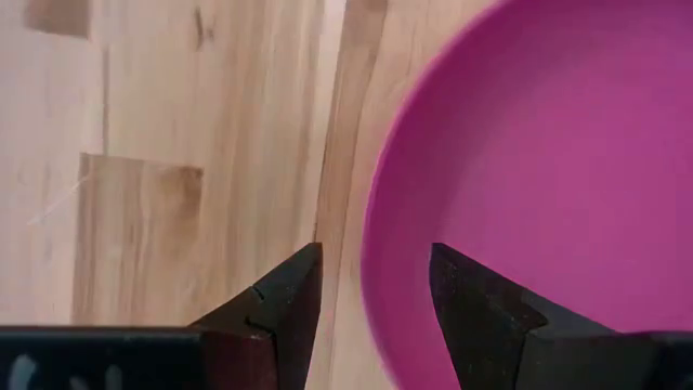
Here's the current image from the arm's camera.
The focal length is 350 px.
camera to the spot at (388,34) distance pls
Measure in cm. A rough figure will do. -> 14 cm
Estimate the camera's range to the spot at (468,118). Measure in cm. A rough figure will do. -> 14 cm
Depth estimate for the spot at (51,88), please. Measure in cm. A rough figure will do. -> 13 cm
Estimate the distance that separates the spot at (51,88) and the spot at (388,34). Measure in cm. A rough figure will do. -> 13 cm
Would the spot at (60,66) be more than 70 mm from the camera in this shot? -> Yep
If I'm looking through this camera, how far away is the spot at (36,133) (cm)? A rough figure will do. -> 13 cm
